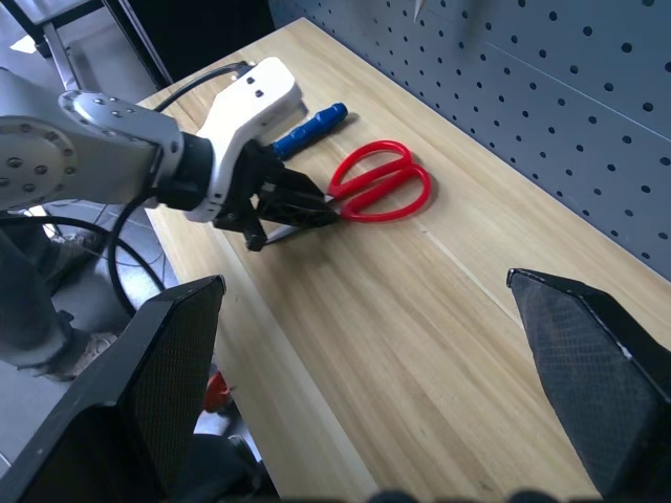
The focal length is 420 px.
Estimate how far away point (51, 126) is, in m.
0.209
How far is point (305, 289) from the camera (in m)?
0.329
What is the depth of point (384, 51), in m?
0.440
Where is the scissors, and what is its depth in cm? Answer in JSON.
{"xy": [362, 191], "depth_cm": 37.3}
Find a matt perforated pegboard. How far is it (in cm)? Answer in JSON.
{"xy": [558, 84], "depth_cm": 27.2}
